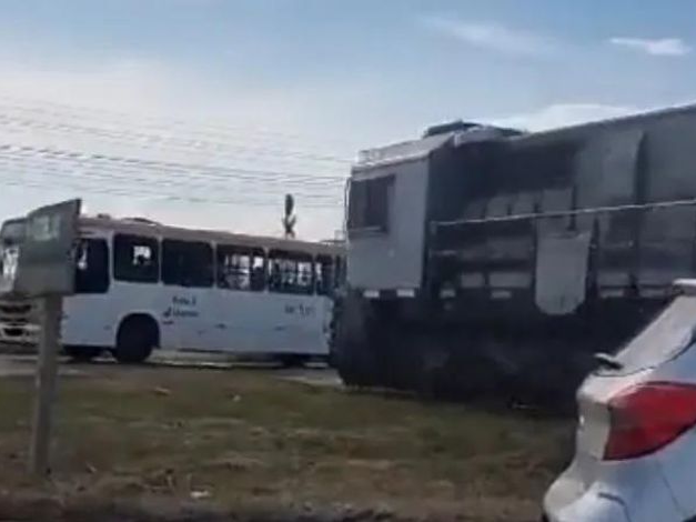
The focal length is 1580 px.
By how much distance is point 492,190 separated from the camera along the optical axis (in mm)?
21829

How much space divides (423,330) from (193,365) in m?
13.9

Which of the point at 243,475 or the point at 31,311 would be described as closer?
the point at 243,475

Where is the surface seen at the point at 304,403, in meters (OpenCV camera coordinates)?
(-0.57, 1.88, 20.86)

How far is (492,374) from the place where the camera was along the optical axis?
21579 millimetres

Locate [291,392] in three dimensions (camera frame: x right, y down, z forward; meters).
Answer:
(-0.84, 1.95, 23.45)

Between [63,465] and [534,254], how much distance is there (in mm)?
8757

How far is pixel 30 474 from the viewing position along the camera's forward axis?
40.4 feet

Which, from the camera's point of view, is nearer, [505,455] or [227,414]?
[505,455]

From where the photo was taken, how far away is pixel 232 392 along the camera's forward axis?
23124 millimetres

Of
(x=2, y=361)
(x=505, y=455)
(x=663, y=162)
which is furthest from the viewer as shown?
(x=2, y=361)

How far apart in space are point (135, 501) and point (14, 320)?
24780mm

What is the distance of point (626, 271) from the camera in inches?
733

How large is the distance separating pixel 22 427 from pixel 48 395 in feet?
11.5

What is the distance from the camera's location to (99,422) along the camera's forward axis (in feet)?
55.4

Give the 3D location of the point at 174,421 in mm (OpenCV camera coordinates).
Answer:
(-1909, 1769, 17452)

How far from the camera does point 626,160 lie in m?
19.2

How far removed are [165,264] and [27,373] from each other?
8326mm

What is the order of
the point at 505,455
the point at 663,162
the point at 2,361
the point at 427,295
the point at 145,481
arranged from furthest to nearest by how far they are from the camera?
the point at 2,361
the point at 427,295
the point at 663,162
the point at 505,455
the point at 145,481

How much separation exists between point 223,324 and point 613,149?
693 inches

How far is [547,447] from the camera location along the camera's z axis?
15446 millimetres

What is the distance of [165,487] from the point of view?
1213cm

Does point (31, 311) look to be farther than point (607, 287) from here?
Yes
